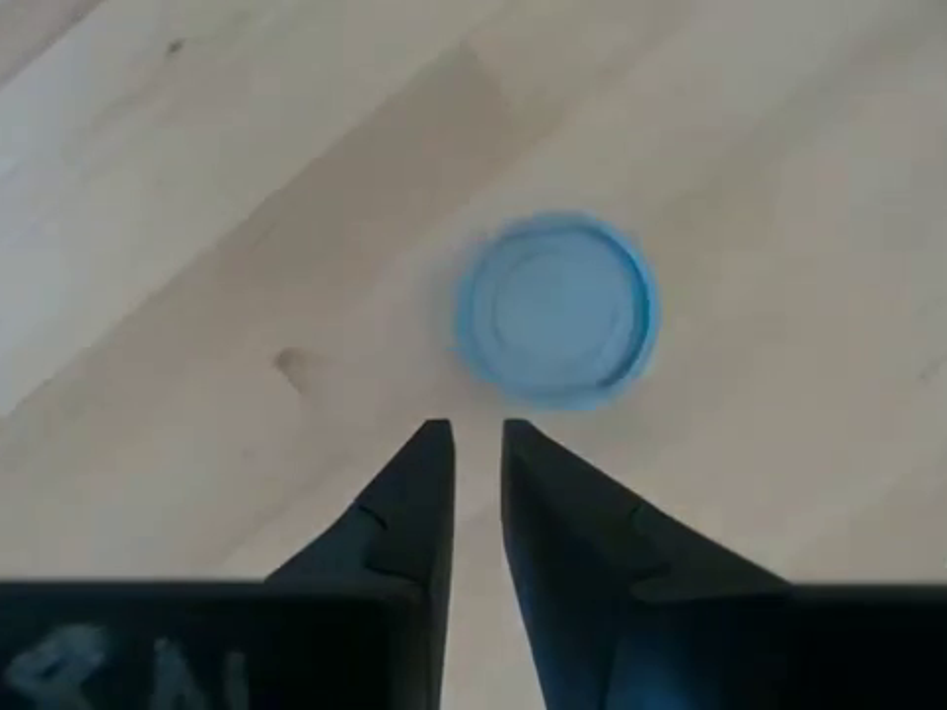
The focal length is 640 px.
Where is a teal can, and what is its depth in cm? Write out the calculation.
Pixel: (553, 312)
Edges: (454, 311), (657, 311)
Size in pixels = 657 − 454 = 203 px
Real size ≈ 7.1 cm
Depth = focal length × real size / size in pixels = 640 × 7.1 / 203 = 22.4 cm
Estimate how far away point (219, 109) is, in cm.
23.7
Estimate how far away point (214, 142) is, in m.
0.237
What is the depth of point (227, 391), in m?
0.240
